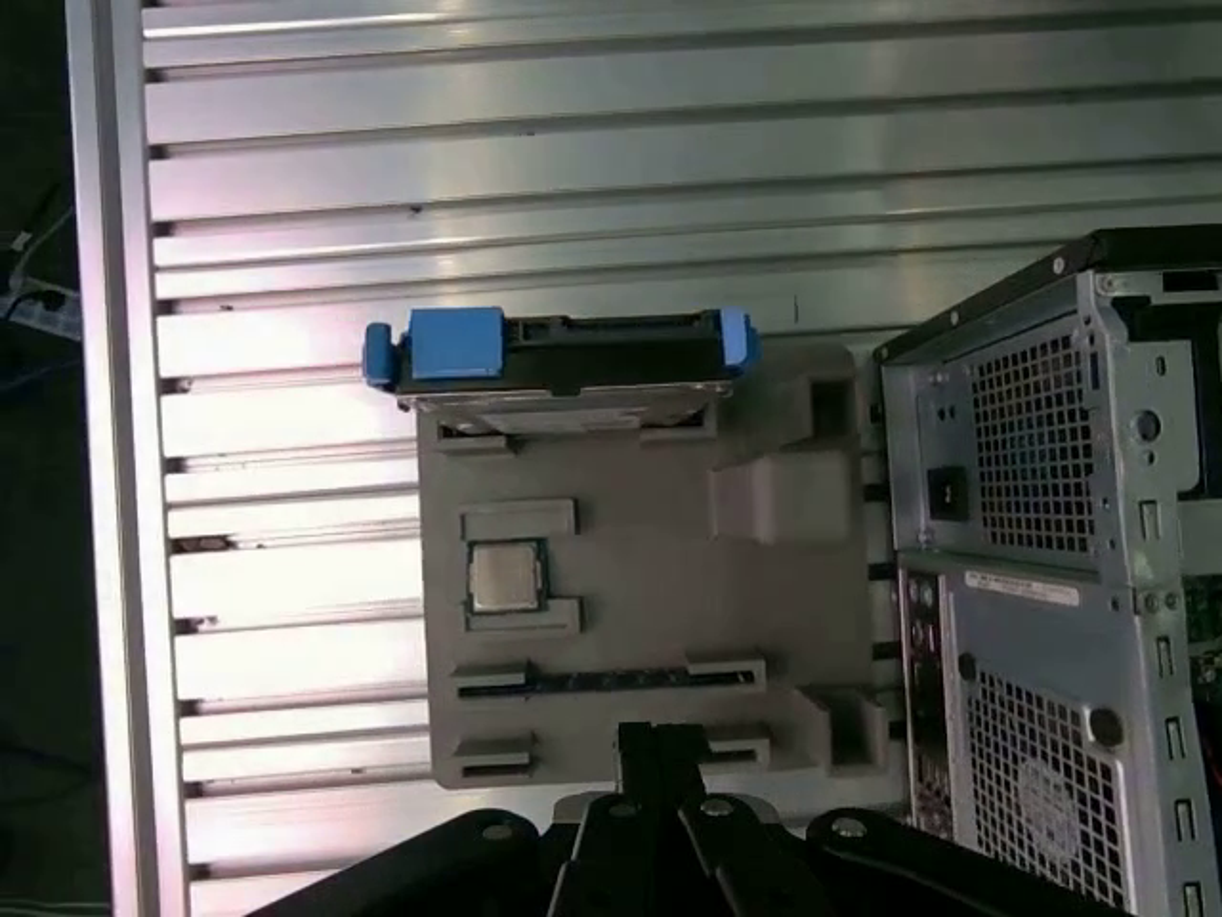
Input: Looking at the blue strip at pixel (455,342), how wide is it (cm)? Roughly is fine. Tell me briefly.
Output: 3 centimetres wide.
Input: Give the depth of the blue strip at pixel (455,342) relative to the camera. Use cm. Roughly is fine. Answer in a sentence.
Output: It's 22 centimetres away.
